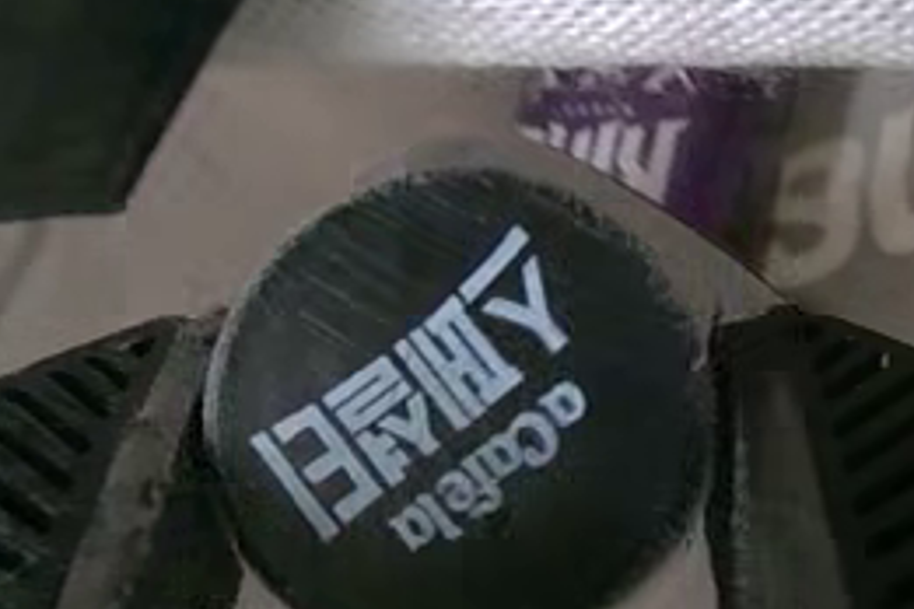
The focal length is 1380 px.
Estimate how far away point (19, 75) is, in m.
0.073
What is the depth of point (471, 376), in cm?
9.8
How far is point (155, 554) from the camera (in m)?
0.089
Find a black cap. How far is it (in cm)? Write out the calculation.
Position in the image: (453, 383)
Edges: (230, 488), (693, 340)
Size in pixels = √((693 − 230)² + (488 − 340)²) = 486 px
Real size ≈ 3.5 cm
Distance from the camera = focal length × real size ÷ size in pixels = 1380 × 3.5 ÷ 486 = 9.9 cm
